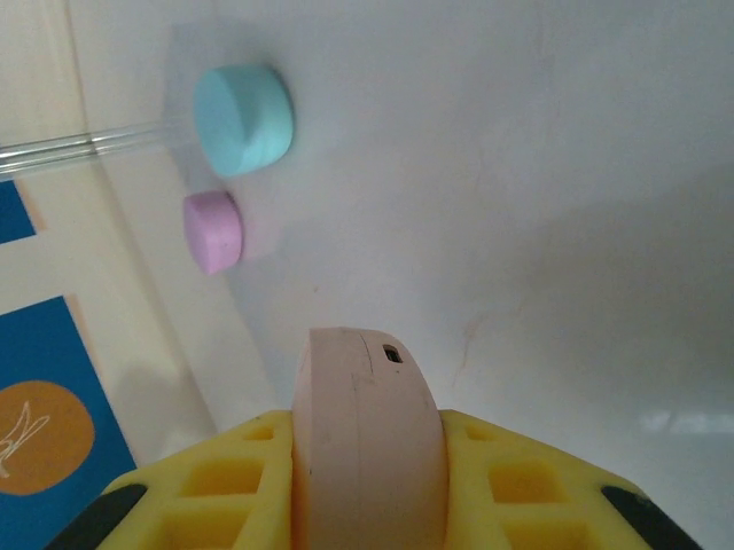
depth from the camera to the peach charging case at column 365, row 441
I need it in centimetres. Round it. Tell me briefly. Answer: Close to 7 cm.
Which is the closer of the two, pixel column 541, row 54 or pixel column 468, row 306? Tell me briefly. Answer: That would be pixel column 541, row 54.
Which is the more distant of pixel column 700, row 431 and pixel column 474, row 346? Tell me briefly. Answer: pixel column 474, row 346
